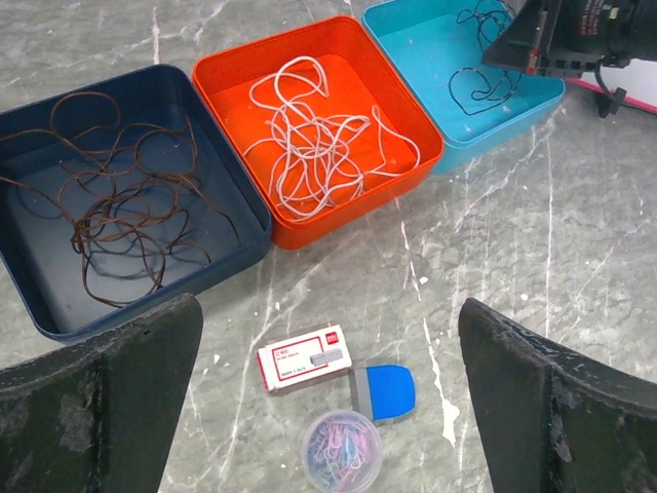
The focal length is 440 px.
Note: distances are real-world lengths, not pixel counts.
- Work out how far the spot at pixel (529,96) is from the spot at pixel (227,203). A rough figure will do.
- They're about 0.39 meters apart.
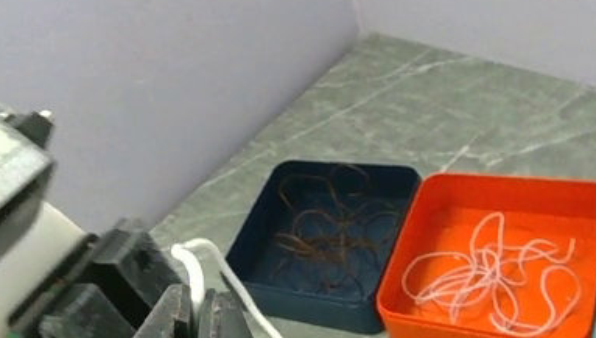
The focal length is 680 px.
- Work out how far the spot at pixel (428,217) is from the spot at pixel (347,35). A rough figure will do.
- They're about 0.43 meters apart.
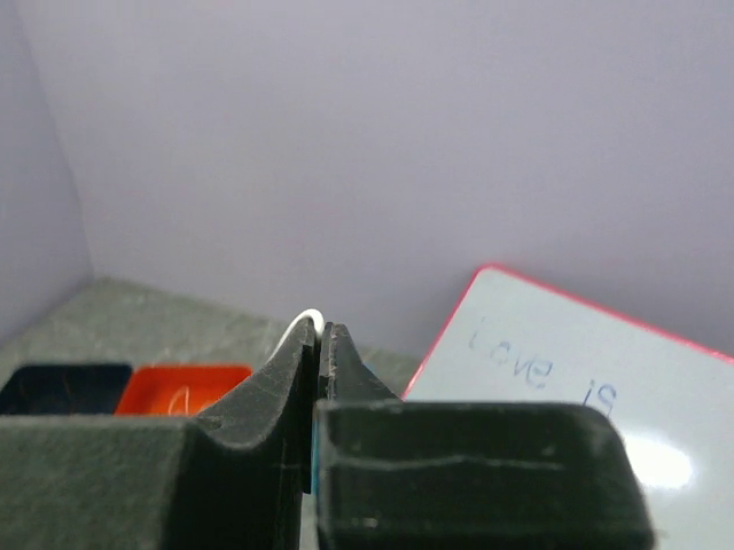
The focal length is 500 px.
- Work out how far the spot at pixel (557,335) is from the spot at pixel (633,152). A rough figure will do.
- They're about 0.24 meters apart.
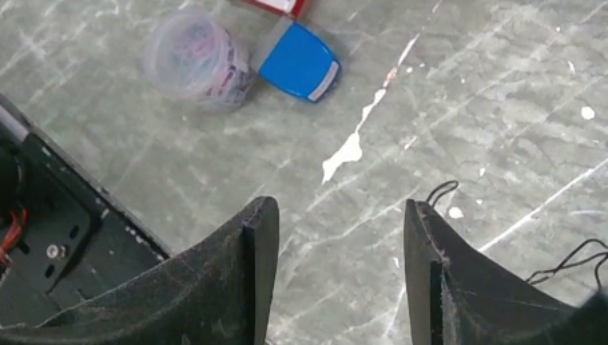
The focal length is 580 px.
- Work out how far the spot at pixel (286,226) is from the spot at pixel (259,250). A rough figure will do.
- They're about 0.27 meters apart.
